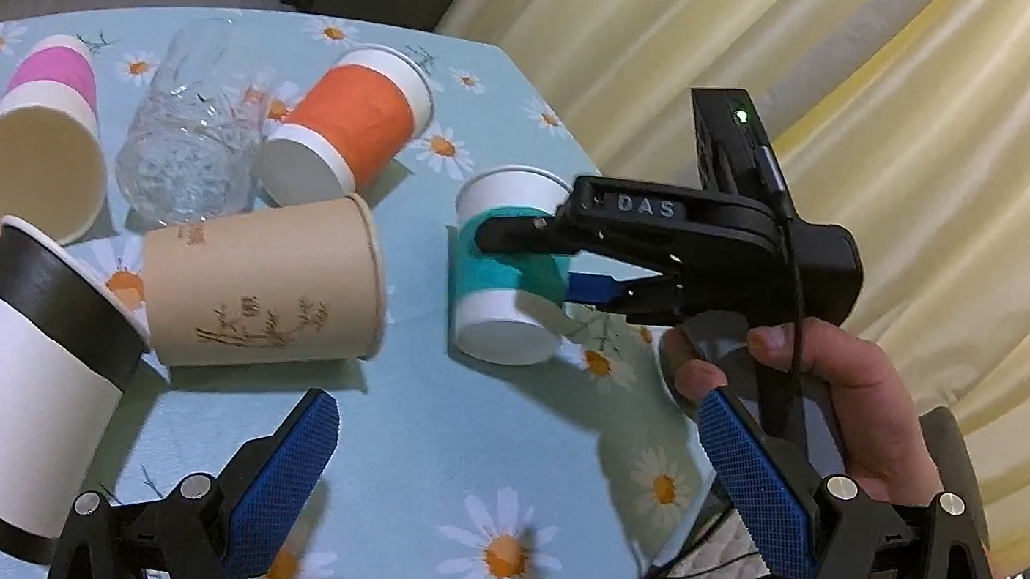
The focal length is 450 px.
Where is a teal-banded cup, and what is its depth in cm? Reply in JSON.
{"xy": [509, 297], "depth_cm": 20.8}
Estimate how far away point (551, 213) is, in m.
0.239
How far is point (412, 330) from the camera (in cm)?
22.8
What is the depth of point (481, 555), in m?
0.176
